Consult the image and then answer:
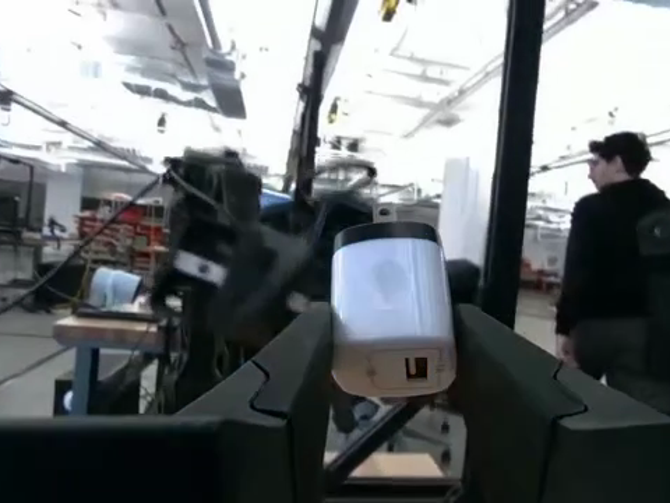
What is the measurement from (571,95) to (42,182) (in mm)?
5413

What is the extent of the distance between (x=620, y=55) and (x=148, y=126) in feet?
14.997

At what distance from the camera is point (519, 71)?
1.814 feet

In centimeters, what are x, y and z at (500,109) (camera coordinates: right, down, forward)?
(20.9, -17.9, 56.4)

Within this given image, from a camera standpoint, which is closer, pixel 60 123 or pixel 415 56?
pixel 415 56

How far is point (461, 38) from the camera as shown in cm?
367.8

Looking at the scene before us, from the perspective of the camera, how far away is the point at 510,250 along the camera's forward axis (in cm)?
55.3

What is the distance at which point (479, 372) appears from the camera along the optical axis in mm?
85

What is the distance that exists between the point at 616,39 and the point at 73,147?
5.304 meters

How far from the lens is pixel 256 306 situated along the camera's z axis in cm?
22.5

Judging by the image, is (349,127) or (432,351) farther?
(349,127)

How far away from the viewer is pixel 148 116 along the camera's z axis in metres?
4.963

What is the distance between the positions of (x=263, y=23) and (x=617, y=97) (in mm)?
3108

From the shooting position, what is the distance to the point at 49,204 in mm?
4939

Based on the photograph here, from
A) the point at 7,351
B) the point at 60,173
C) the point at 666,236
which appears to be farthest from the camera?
the point at 60,173

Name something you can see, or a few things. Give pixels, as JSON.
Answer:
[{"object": "person", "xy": [613, 266]}]

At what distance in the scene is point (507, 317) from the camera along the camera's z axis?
1.814ft

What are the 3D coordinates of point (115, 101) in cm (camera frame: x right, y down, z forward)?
(-231.6, -158.2, 483.1)
